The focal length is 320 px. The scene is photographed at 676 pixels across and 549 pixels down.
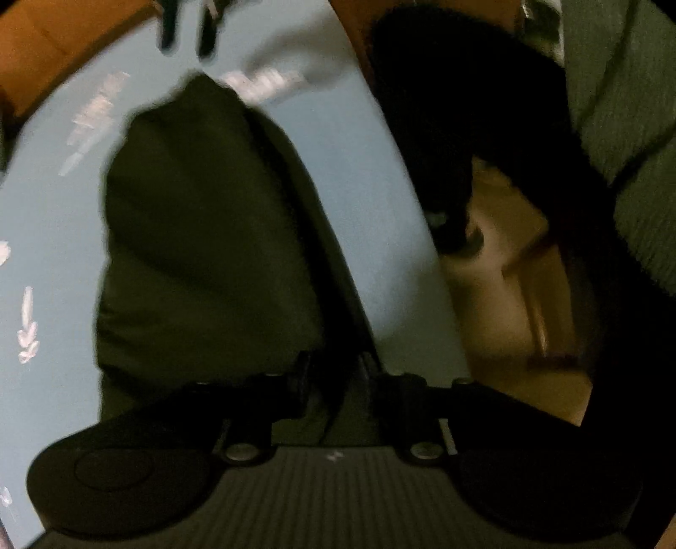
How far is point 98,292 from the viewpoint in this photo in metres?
0.263

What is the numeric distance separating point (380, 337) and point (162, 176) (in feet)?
0.663

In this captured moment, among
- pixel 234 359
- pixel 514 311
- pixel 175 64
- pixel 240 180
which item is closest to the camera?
pixel 234 359

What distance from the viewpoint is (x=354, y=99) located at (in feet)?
0.857

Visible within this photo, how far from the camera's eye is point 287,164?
24.3 centimetres

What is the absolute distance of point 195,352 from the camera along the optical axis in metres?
0.177

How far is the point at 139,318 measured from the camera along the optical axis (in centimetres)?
18.2

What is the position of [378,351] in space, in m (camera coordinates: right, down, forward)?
(0.029, 0.048, 0.208)

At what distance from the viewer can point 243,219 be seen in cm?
19.9

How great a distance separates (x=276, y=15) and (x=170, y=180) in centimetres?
34.5

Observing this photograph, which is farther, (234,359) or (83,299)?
(83,299)

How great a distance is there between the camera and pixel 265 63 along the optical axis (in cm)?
30.1

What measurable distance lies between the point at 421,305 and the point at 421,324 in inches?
0.52

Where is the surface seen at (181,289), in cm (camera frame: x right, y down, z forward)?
(-10.2, 0.6, 19.0)

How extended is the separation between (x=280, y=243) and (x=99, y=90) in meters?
0.576

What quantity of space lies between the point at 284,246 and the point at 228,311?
0.054 m

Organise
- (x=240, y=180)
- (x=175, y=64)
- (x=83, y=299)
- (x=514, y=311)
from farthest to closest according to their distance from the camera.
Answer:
(x=514, y=311) > (x=175, y=64) > (x=83, y=299) > (x=240, y=180)

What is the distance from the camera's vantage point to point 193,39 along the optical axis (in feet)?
1.168

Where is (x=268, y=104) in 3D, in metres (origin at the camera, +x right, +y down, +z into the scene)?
(-0.069, -0.179, 0.278)

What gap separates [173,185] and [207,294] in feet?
0.297

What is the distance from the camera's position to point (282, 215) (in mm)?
206

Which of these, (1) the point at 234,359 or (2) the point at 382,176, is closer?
(1) the point at 234,359

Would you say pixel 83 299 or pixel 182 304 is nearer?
pixel 182 304
